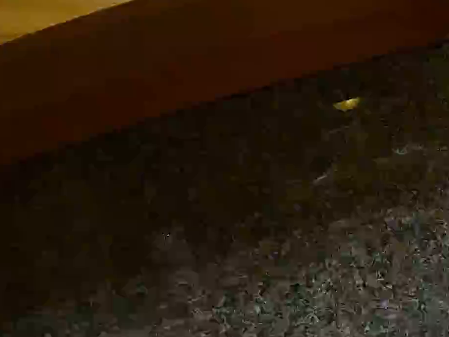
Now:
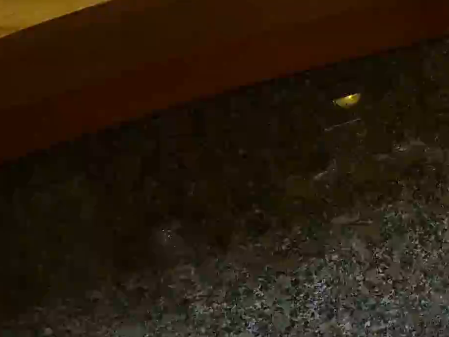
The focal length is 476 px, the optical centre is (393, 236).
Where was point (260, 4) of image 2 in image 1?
[259, 10]
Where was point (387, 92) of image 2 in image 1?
[386, 97]
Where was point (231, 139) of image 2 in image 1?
[230, 144]
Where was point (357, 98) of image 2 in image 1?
[357, 103]
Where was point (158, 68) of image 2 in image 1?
[158, 73]
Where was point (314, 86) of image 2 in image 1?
[314, 91]
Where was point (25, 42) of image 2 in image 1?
[25, 49]
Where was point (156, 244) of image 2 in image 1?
[157, 249]
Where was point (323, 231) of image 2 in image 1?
[323, 236]
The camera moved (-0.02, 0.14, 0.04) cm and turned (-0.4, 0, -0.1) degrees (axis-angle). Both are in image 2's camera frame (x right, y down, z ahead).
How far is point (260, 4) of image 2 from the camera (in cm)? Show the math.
Match in image 1: (259, 10)
Lens distortion: too large to triangulate
Estimated depth ~ 31.7 cm
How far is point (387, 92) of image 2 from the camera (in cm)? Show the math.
Match in image 1: (386, 97)
Lens distortion: small
Without the rotation = (386, 97) rotated by (0.4, 0, 0.1) degrees = (386, 93)
Parallax in x = 386 - 387 = -1 px, too small to triangulate
Estimated depth ~ 55.8 cm
